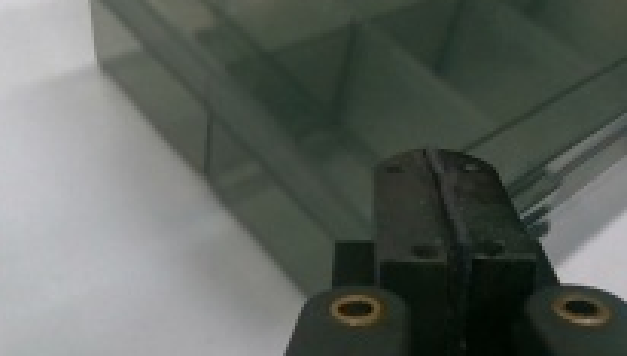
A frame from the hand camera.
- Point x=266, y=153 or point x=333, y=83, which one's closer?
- Point x=266, y=153
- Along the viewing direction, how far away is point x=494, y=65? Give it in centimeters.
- Approximately 21cm
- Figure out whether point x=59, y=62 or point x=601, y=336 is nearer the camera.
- Point x=601, y=336
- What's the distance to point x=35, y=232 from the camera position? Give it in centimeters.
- Approximately 17cm
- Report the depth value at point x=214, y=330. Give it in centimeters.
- Approximately 16cm
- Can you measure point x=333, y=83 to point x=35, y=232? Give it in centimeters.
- Approximately 9cm
